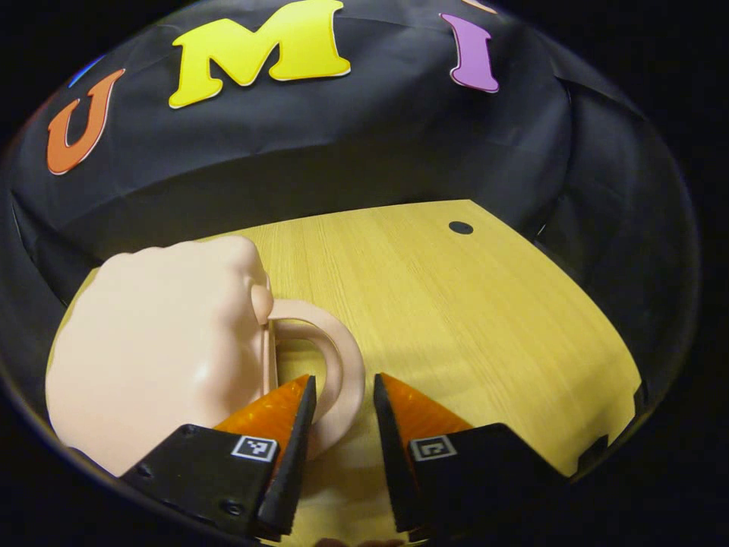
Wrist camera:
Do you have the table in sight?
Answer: yes
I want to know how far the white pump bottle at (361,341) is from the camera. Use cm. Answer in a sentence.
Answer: The camera can't see the white pump bottle from here.
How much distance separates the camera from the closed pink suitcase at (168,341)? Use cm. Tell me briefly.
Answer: Maybe 10.8 cm.
